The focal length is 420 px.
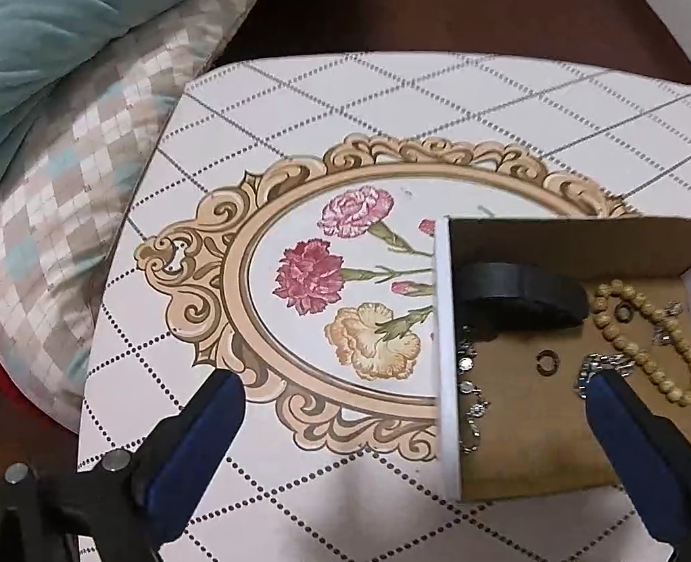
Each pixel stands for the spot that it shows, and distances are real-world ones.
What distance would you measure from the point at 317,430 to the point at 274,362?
0.045 m

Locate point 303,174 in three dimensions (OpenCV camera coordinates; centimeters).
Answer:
(-3.0, -7.3, 28.1)

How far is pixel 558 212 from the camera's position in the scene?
9.49 inches

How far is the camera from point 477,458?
193mm

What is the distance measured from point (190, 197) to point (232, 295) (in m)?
0.090

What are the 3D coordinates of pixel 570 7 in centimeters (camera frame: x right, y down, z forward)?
(70.9, -90.0, 99.1)

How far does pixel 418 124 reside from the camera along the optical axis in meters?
0.285

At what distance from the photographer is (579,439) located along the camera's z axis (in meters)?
0.186

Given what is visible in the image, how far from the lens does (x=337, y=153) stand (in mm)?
284

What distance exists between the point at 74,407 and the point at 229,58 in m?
1.061

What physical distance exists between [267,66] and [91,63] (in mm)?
213

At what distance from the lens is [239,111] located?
31.8 cm

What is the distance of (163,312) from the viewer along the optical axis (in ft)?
0.835

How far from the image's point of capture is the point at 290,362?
23.1 cm

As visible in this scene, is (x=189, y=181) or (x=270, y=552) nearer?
(x=270, y=552)

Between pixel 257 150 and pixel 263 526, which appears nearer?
pixel 263 526

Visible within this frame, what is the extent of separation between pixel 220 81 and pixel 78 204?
0.168 metres

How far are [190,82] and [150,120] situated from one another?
7.2 cm

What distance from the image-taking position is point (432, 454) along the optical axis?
199 mm

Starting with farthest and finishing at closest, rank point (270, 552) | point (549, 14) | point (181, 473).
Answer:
1. point (549, 14)
2. point (270, 552)
3. point (181, 473)

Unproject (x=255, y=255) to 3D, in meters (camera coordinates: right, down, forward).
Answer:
(-0.057, -0.015, 0.260)

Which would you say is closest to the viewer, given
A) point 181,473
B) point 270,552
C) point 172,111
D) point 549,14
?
point 181,473

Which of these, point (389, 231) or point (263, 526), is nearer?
point (263, 526)
